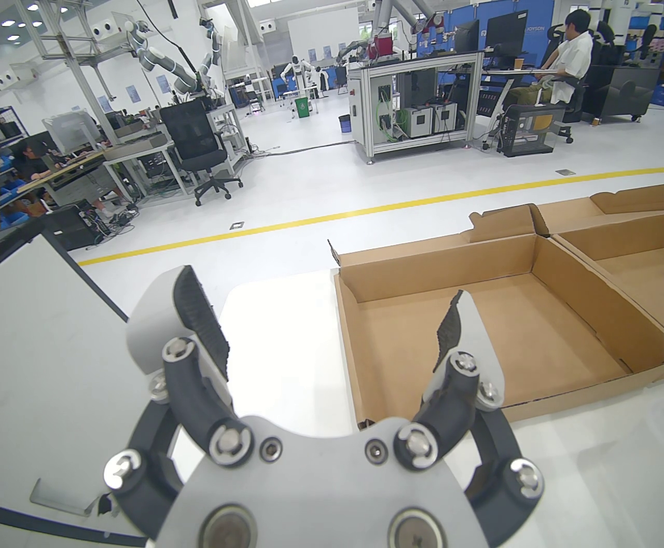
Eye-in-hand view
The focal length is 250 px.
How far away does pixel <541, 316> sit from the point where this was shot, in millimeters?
325 millimeters
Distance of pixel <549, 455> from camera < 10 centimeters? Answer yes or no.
No
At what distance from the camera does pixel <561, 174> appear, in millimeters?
2104 millimeters
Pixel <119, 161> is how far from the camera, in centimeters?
294.6 centimeters
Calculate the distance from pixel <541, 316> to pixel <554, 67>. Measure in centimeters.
354.0 centimeters
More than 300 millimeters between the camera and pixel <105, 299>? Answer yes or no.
Yes
